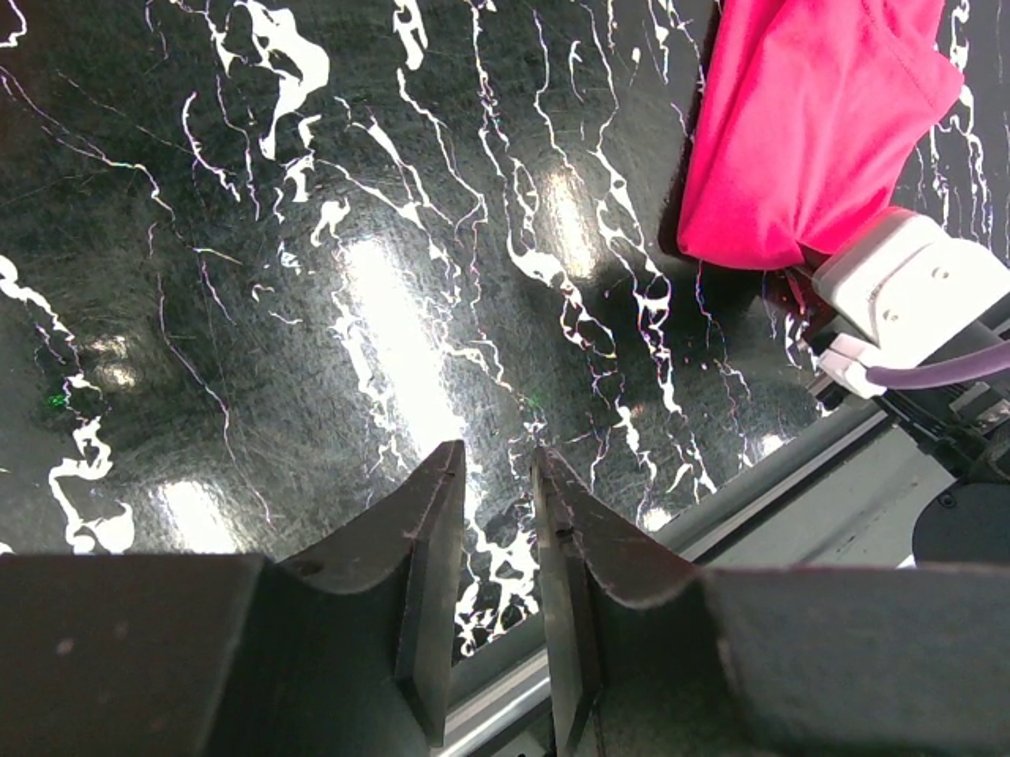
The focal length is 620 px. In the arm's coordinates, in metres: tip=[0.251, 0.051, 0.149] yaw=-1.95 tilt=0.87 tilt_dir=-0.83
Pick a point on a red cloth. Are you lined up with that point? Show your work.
Red cloth: at (826, 90)
Where the gripper would land if it went straight down: (357, 395)
Offset right in the picture: about 0.263 m
Offset up in the picture: about 0.168 m
Picture right, in the arm's axes = (cos(yaw), sin(yaw)) = (cos(-1.95), sin(-1.95)) = (-0.370, -0.929)
Picture up, in the arm's axes = (-sin(yaw), cos(yaw)) = (0.929, -0.370)
Move = offset right * picture right + offset up * picture up = 0.263 * (-0.370, -0.929) + 0.168 * (0.929, -0.370) = (0.059, -0.306) m
New position = tip + move = (0.251, 0.051) + (0.059, -0.306) = (0.310, -0.255) m
Length of the move = sqrt(0.059^2 + (-0.306)^2) = 0.312 m
Lined up (within 0.02 m)? 0.312 >= 0.02, so no
